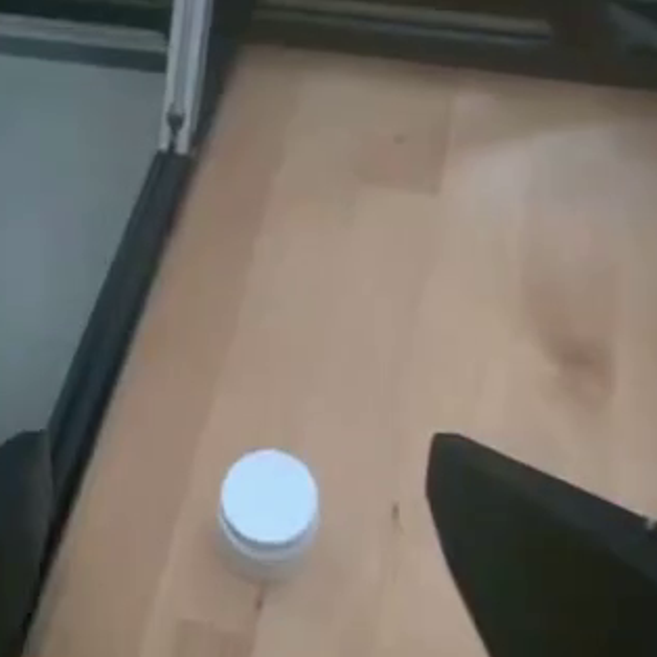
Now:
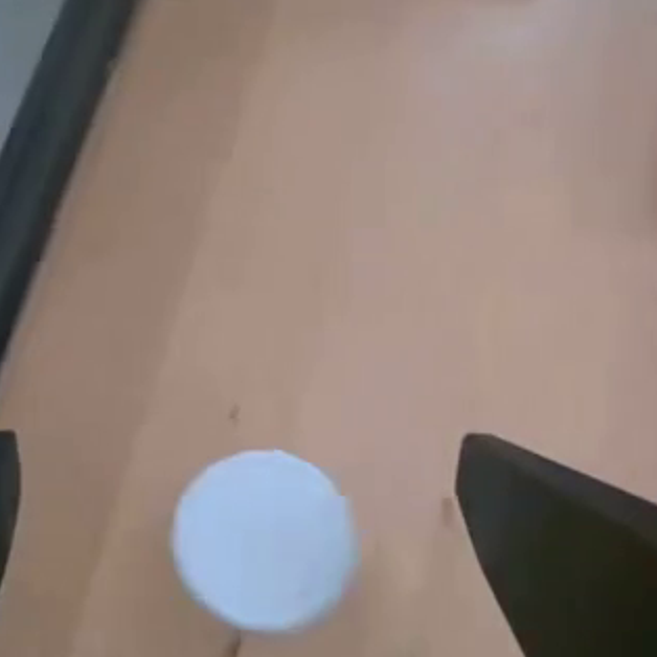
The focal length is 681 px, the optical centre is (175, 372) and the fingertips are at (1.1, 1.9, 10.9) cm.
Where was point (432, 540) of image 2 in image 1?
[385, 530]
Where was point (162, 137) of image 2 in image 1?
[202, 283]
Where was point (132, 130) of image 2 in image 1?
[183, 280]
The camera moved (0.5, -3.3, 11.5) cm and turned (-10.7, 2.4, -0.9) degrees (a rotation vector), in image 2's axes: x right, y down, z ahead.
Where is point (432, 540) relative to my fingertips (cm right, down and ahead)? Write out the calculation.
Match in image 1: (385, 530)
Lens distortion: small
Corrected for the turn = (385, 530) rotated by (10.7, -2.4, 0.9) degrees = (348, 402)
Shift in y = 402 − 540 = -138 px
Pixels from centre = 402 − 372 = 30 px
Depth = (focal length × move down − pixels from centre × move ahead) ÷ shift = (681 × (-3.3) − 30 × 11.5) ÷ (-138) = (-2247.3 − 345) ÷ (-138) = -2592.3 ÷ (-138) = 18.8 cm
Right of the camera = (x − centre x) × depth ÷ focal length = (432 − 175) × 18.8 ÷ 681 = 7.1 cm
Down from the camera = (y − centre y) × depth ÷ focal length = (540 − 372) × 18.8 ÷ 681 = 4.6 cm
Offset = (right, down, depth) − fingertips = (7.1, 4.6, 18.8) − (1.1, 1.9, 10.9) = (6.0, 2.7, 7.9) cm
If I closed now, would that point be between the fingertips? no
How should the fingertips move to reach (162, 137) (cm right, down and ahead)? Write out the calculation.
Match in image 1: (202, 283)
Lens distortion: small
Corrected for the turn = (202, 283) rotated by (10.7, -2.4, 0.9) degrees = (176, 149)
Shift in x = 176 − 162 = 14 px
Pixels from centre = 176 − 175 = 1 px
Depth = (focal length × move right − pixels from centre × move ahead) ÷ shift = (681 × 0.5 − 1 × 11.5) ÷ 14 = (340.5 − 11.5) ÷ 14 = 329 ÷ 14 = 23.5 cm
Right of the camera = (x − centre x) × depth ÷ focal length = (162 − 175) × 23.5 ÷ 681 = -0.4 cm
Down from the camera = (y − centre y) × depth ÷ focal length = (137 − 372) × 23.5 ÷ 681 = -8.1 cm
Offset = (right, down, depth) − fingertips = (-0.4, -8.1, 23.5) − (1.1, 1.9, 10.9) = (-1.5, -10.0, 12.6) cm
If I closed now, would that point be between the fingertips? no
